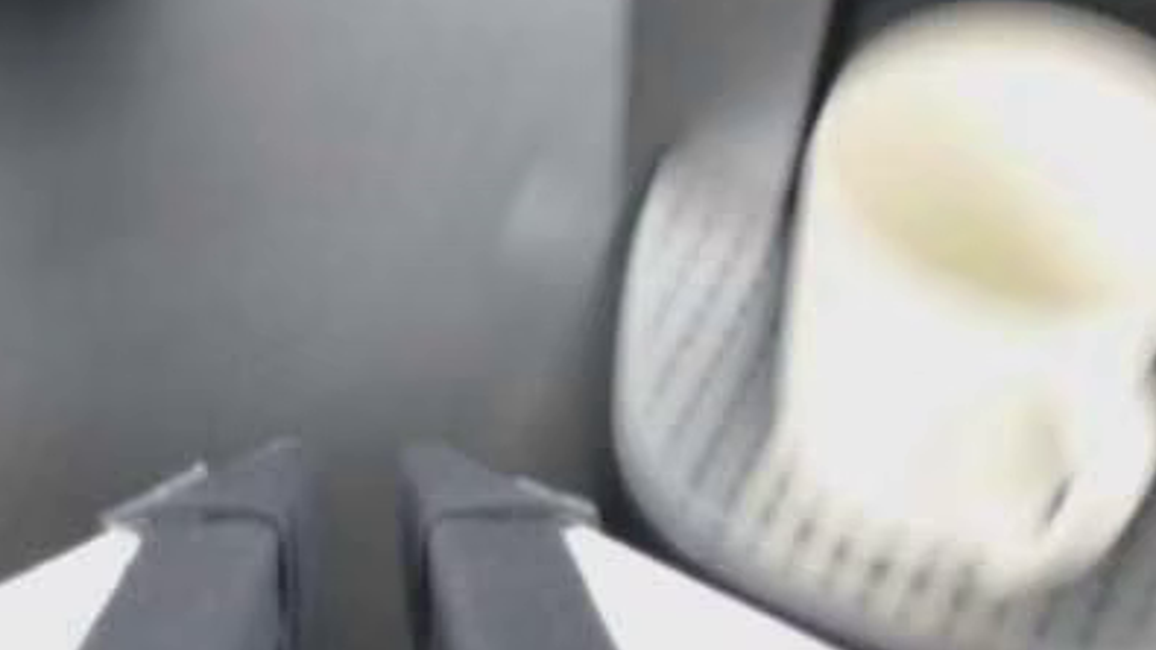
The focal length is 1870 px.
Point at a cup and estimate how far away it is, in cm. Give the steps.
Pixel: (993, 267)
Endpoints: (903, 556), (1079, 13)
Apparent span = √((1079 − 903)² + (556 − 13)²) = 571 px
Actual span ≈ 12.0 cm
Depth = focal length × actual span ÷ apparent span = 1870 × 12.0 ÷ 571 = 39.3 cm
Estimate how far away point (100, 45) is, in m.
0.571
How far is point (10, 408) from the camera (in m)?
0.496
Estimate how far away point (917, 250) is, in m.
0.406
